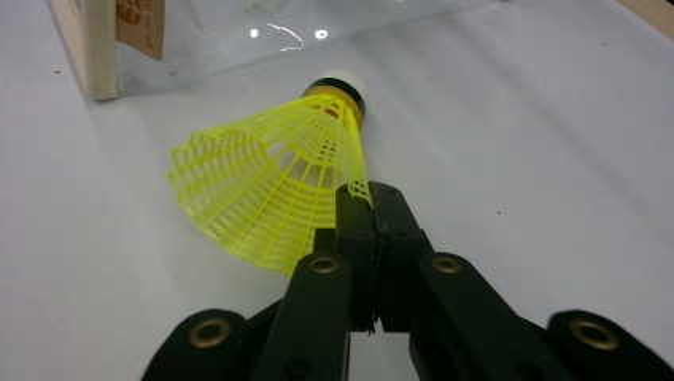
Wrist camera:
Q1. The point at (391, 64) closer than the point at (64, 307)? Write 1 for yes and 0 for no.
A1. 0

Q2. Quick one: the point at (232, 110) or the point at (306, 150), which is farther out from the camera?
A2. the point at (232, 110)

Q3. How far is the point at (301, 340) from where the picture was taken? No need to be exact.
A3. 5 cm

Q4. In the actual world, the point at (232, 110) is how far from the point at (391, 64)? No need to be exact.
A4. 8 cm

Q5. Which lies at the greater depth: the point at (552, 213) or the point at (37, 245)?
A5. the point at (552, 213)

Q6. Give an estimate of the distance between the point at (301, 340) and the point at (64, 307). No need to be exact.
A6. 10 cm

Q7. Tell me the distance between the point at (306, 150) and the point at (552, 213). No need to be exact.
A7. 11 cm

